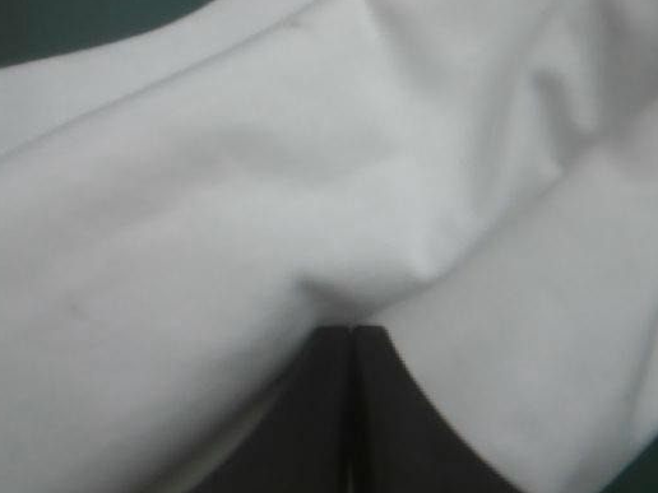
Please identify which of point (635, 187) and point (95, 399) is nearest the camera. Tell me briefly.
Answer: Of point (635, 187) and point (95, 399), the camera is closer to point (95, 399).
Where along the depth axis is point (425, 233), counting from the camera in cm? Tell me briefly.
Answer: The z-distance from the camera to point (425, 233) is 12.0 cm.
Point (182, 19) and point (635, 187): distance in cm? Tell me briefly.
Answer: The actual distance between point (182, 19) and point (635, 187) is close to 10.6 cm.
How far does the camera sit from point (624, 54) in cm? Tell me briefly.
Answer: The distance from the camera to point (624, 54) is 13.7 cm.
